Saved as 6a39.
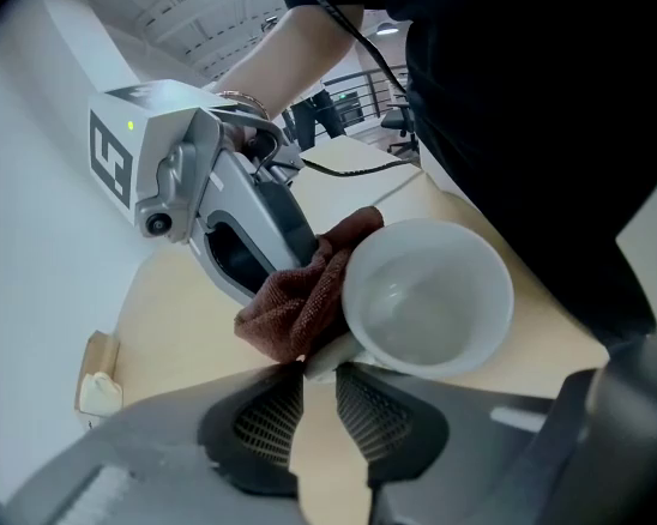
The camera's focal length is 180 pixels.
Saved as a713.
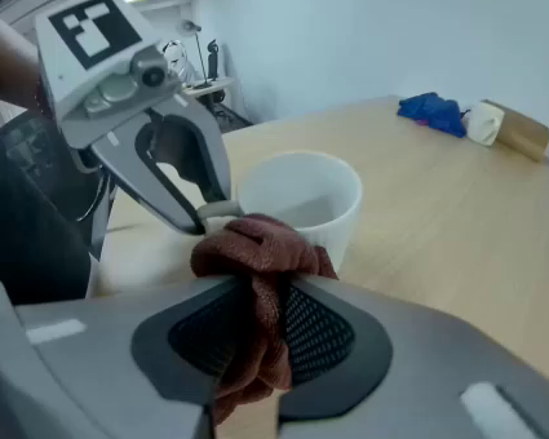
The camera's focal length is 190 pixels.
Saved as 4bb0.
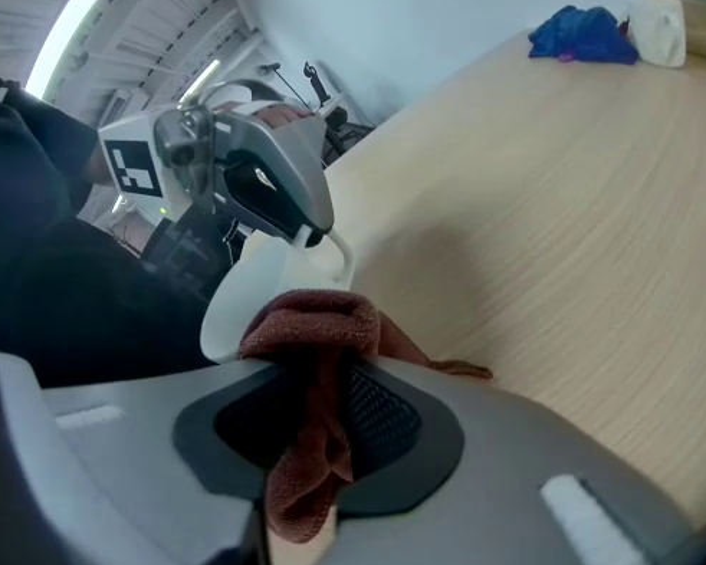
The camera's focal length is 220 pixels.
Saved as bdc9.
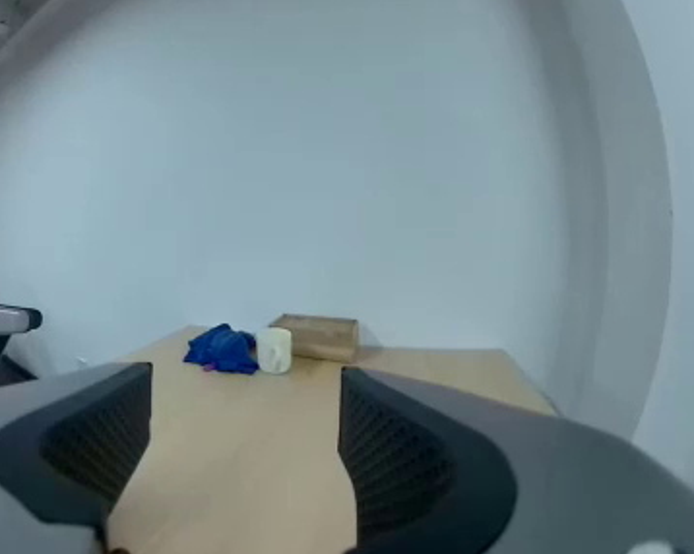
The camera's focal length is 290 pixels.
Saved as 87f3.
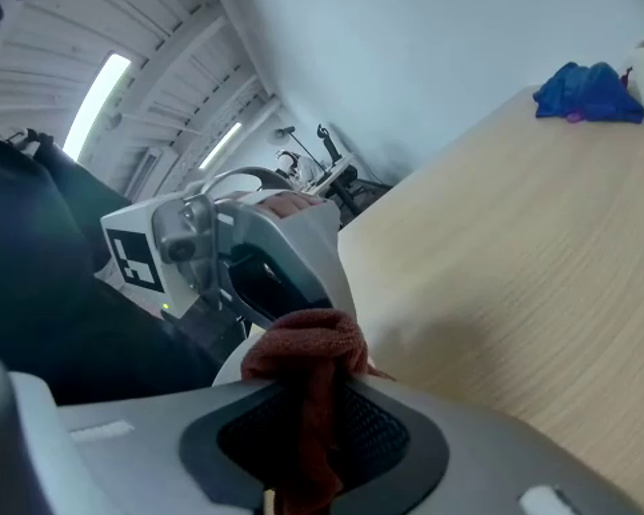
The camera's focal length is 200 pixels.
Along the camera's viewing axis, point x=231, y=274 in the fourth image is 95.1 cm out.
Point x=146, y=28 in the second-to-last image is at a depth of 78.7 cm.
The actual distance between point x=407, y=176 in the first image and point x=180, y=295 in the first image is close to 50.8 cm.
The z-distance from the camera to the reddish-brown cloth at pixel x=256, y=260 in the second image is 10.3 cm.
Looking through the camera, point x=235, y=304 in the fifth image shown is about 15.3 cm away.
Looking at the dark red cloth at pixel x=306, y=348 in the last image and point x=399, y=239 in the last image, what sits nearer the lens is the dark red cloth at pixel x=306, y=348 in the last image.
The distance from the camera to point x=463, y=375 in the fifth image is 11.8 cm.
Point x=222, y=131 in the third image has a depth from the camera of 11.0 cm.
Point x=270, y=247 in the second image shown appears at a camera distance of 10.4 cm.
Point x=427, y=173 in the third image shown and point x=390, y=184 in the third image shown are 5.5 cm apart.
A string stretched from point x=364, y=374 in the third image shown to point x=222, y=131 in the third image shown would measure 17.2 cm.
